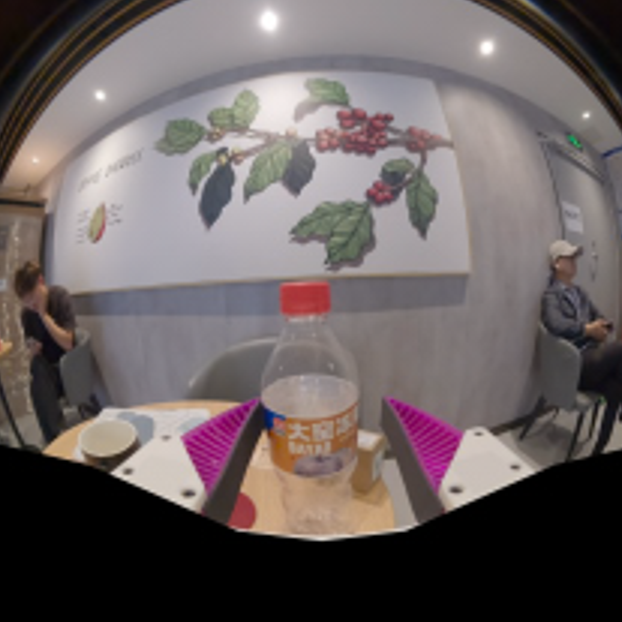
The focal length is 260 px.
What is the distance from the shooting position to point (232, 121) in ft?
3.533

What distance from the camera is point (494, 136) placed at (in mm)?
1007

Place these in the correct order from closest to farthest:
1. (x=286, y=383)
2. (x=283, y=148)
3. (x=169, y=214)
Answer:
(x=286, y=383), (x=283, y=148), (x=169, y=214)

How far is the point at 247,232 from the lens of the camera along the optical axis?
3.834 ft

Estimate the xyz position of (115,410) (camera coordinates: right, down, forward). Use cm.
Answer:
(-41.5, 21.3, 40.5)

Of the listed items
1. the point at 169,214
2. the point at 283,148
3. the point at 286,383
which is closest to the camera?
the point at 286,383

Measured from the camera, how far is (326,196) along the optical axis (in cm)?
111.8

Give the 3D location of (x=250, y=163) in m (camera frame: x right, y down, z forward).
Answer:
(-0.299, -0.711, 1.112)

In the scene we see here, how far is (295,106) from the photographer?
104.4 centimetres

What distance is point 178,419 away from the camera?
425 millimetres

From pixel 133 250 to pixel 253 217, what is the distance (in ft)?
2.541

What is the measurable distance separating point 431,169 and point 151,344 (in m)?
1.811

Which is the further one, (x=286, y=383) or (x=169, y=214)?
(x=169, y=214)

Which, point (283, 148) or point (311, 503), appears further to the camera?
point (283, 148)

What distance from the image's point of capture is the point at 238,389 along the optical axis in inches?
41.02

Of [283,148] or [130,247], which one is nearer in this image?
[283,148]

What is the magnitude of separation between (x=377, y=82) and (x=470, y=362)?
1652 mm

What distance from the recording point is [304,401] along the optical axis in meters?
0.133

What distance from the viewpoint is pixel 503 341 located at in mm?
1221

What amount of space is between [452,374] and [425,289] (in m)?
0.507

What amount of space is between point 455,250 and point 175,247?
1.408 meters

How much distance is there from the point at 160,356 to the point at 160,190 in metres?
0.951

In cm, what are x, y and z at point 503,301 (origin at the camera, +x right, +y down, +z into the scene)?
(107.3, -4.2, 118.2)
